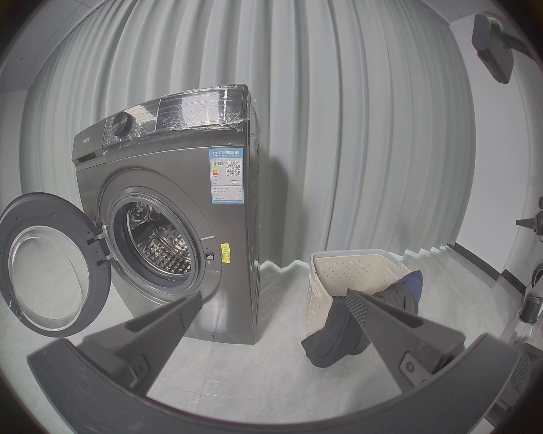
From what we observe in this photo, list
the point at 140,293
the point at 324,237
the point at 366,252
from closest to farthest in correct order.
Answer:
the point at 140,293, the point at 366,252, the point at 324,237

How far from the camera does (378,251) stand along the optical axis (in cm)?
61.2

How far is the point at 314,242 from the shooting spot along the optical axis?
996mm

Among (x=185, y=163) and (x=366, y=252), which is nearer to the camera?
(x=185, y=163)

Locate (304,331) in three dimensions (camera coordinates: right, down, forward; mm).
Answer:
(153, 525, 596)

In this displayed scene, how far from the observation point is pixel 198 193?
11.94 inches

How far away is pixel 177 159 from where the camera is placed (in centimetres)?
27.5

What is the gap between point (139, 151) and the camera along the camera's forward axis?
262mm

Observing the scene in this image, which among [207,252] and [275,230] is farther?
[275,230]

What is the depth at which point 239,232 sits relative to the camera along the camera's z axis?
1.104ft

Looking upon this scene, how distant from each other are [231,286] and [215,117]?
1.321 ft

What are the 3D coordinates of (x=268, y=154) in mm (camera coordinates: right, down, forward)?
(-19, -350, 822)

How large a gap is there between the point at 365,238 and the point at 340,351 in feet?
2.72

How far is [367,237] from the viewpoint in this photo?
38.59 inches

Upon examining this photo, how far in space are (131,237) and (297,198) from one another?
833 millimetres

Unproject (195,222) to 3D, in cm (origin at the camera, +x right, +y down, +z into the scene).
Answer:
(-17.6, 1.4, 33.5)

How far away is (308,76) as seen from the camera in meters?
0.68

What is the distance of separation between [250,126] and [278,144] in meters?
0.56

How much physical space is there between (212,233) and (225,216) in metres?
0.06

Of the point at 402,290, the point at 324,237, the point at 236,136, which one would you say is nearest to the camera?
the point at 236,136

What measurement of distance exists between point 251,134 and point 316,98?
0.70 meters

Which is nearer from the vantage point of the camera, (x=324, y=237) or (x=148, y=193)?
(x=148, y=193)

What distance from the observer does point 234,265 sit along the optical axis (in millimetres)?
367
